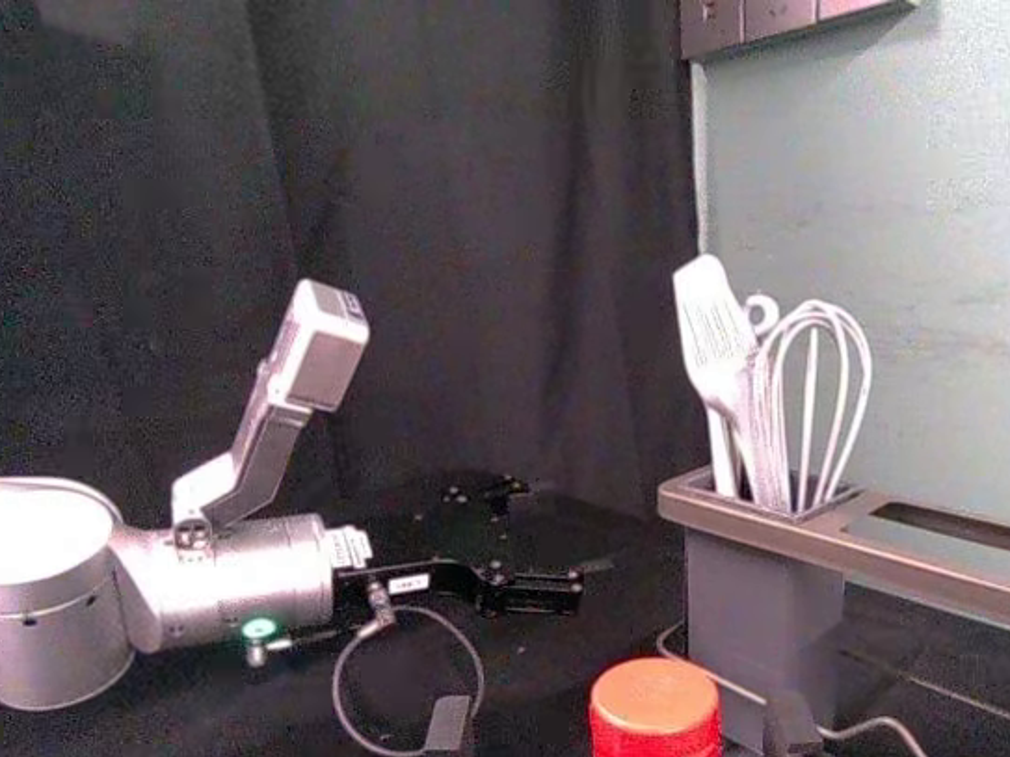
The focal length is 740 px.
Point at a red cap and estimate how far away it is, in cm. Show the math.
Location: (657, 739)
Endpoints: (590, 739), (720, 739)
Span in pixels = 720 - 590 = 130 px
Actual span: about 2.9 cm
Depth = focal length * actual span / span in pixels = 740 * 2.9 / 130 = 16.5 cm
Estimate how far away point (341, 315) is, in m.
0.297
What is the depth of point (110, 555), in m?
0.323
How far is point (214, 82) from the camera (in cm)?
67.9
